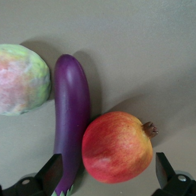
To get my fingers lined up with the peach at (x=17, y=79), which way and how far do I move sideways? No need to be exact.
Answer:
Close to 8 cm to the left.
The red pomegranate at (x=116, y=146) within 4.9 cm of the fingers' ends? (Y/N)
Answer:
Y
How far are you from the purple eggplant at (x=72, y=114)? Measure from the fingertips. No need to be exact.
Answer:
Distance is 6 cm.
